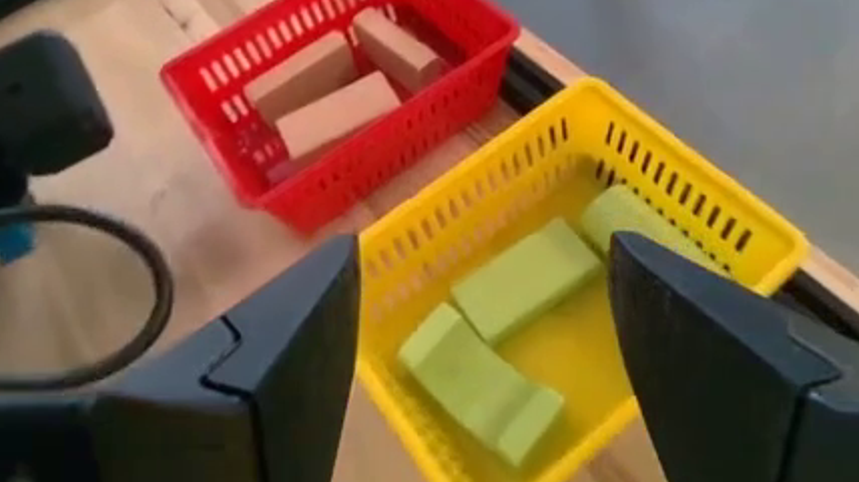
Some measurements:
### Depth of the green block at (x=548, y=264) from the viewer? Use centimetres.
28.0 centimetres, roughly.

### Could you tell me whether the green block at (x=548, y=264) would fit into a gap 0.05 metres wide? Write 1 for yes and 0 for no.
1

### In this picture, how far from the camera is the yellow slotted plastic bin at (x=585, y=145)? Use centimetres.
Close to 30.4 centimetres.

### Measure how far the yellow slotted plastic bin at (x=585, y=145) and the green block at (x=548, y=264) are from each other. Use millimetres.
61 millimetres

